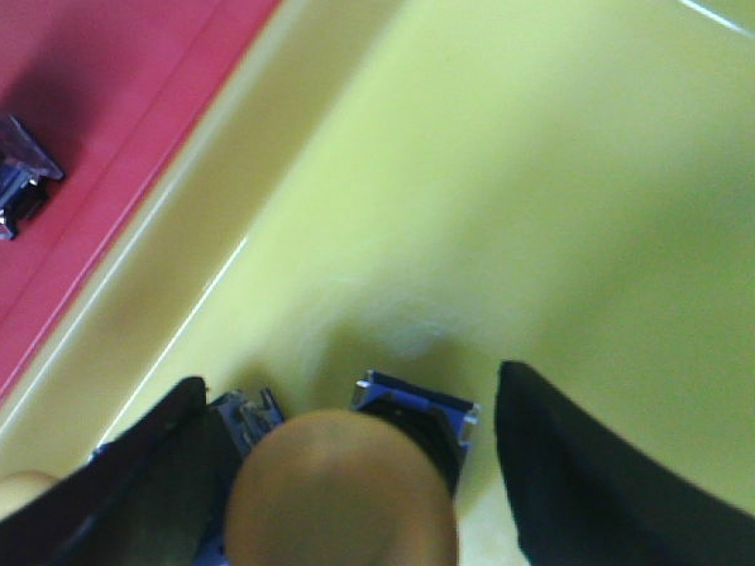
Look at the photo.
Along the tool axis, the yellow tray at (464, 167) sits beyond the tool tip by 72 mm.
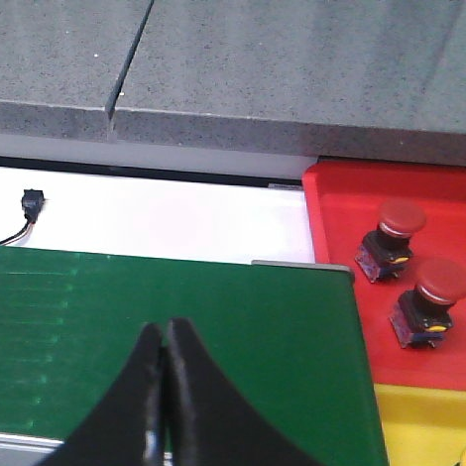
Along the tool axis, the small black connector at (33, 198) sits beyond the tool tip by 395 mm.
